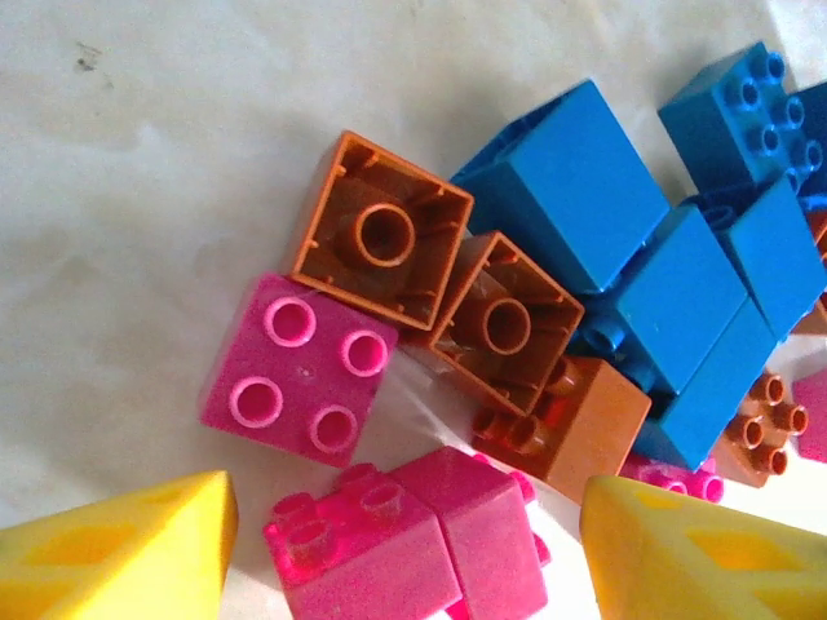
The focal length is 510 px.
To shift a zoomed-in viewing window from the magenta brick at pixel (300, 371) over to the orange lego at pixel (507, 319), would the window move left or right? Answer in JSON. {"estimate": "right"}
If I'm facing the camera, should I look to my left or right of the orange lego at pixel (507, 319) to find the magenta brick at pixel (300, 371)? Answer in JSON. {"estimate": "right"}
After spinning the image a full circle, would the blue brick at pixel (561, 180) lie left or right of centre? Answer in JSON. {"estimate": "right"}
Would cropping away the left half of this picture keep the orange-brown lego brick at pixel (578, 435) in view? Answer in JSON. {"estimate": "yes"}
